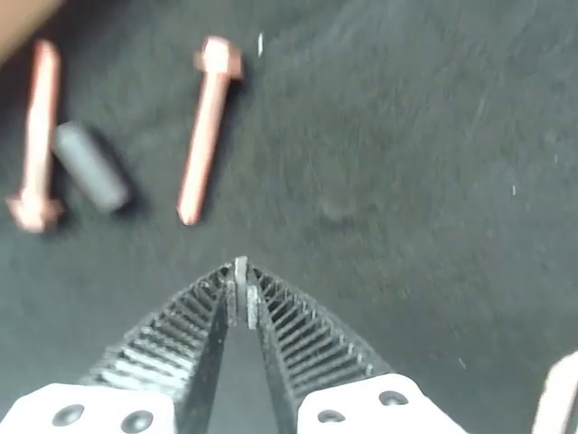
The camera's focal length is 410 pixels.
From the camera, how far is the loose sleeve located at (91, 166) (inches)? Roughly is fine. Approx. 7in.
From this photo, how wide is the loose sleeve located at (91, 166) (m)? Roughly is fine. Approx. 0.02m.
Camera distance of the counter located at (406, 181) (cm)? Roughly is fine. Approx. 18cm.
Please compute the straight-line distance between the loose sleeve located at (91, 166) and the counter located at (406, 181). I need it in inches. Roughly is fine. Approx. 5in.
